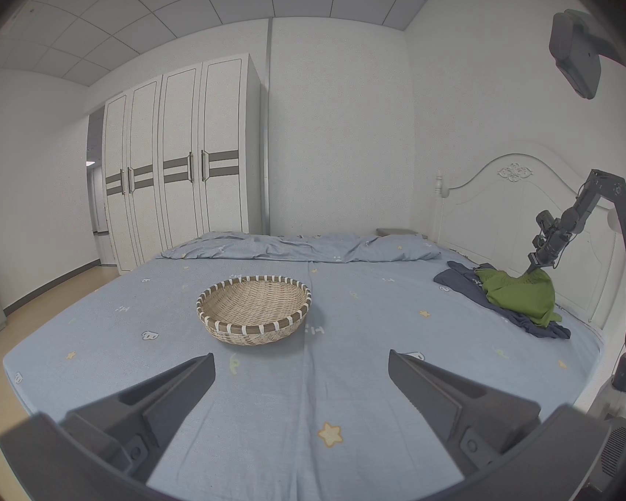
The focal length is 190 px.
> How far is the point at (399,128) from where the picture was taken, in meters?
Depth: 1.745 meters.
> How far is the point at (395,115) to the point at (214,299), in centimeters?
230.0 centimeters
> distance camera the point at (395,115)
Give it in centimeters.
It's 170.3 centimeters away.
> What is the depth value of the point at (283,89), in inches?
Depth: 62.5 inches.
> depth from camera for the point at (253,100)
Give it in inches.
It's 53.0 inches away.
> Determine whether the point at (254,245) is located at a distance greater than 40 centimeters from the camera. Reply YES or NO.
YES
